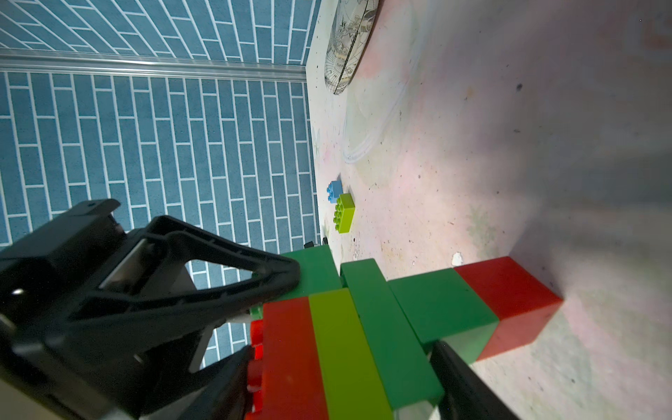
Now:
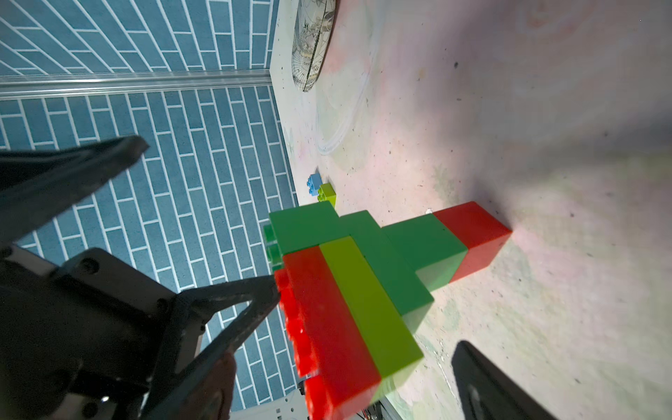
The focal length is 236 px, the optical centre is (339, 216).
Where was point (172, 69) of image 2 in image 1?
[211, 58]
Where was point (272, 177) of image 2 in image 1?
[294, 176]
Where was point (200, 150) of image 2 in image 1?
[228, 140]
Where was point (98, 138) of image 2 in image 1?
[136, 117]
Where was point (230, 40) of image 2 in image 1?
[270, 33]
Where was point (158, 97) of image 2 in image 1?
[195, 83]
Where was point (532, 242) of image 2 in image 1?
[601, 341]
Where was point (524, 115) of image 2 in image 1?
[615, 169]
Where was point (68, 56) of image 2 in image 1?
[118, 38]
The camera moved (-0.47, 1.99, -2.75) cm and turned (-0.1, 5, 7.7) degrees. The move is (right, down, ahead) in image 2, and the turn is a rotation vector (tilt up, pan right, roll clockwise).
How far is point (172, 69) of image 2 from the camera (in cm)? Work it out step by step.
Same point in image 1: (211, 58)
Lens distortion: small, but non-square pixels can throw off triangulation
Depth by eye ≈ 65.5 cm
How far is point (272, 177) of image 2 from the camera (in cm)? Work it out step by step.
Same point in image 1: (294, 176)
Lens distortion: small
With the camera's turn undone = (294, 176) rotated by (0.1, -5, -7.7) degrees = (267, 183)
Shift in y = 183 − 177 = 6 px, too small to triangulate
Depth by eye ≈ 78.1 cm
